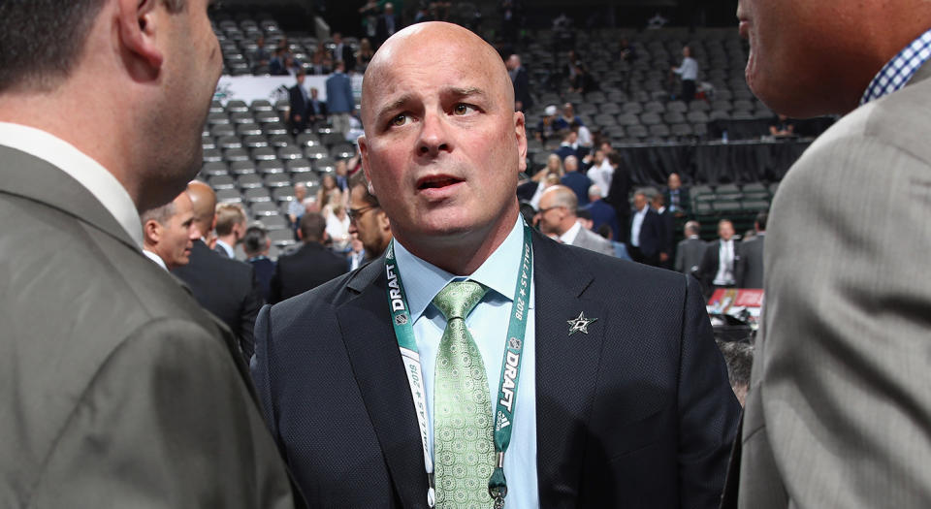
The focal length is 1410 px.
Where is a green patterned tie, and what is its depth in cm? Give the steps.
Position in the image: (461, 405)
Edges: (457, 281), (465, 508)
Apparent span = sqrt((465 - 457)^2 + (508 - 281)^2) = 227 px
Physical span ≈ 29.5 cm
Depth = focal length * physical span / apparent span = 1410 * 29.5 / 227 = 183.2 cm
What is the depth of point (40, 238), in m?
1.283
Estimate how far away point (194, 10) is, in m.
1.410
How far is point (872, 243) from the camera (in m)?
1.279
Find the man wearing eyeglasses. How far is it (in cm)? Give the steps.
Position in the image: (368, 218)
Edges: (355, 174), (378, 256)
Apparent span = sqrt((378 - 355)^2 + (256 - 174)^2) = 85 px
Physical span ≈ 22.2 cm
Depth = focal length * physical span / apparent span = 1410 * 22.2 / 85 = 368.3 cm
